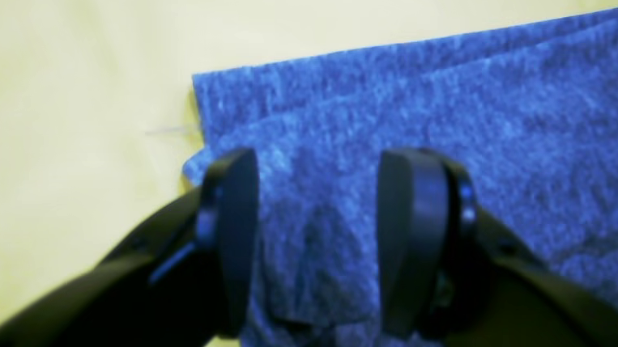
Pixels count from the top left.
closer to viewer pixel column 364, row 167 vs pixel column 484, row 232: pixel column 484, row 232
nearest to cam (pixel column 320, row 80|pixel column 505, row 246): pixel column 505, row 246
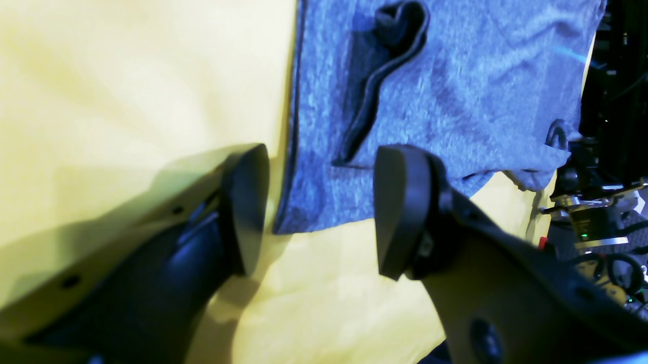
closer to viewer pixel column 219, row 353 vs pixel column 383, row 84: pixel column 219, row 353
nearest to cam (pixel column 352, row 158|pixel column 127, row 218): pixel column 127, row 218
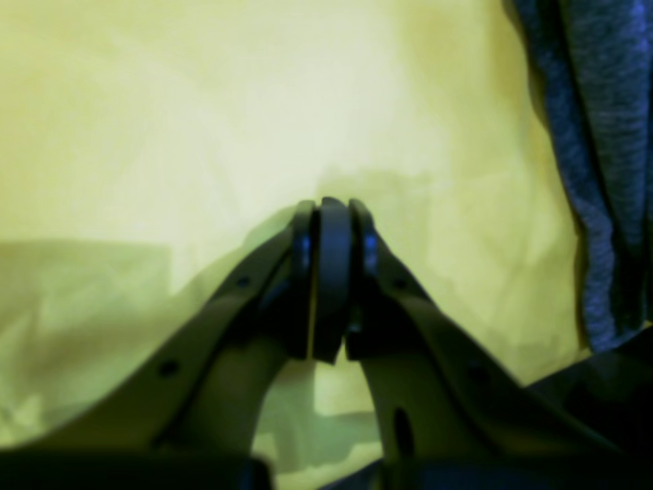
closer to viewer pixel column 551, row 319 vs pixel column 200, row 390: pixel column 200, row 390
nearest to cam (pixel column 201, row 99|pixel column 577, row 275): pixel column 201, row 99
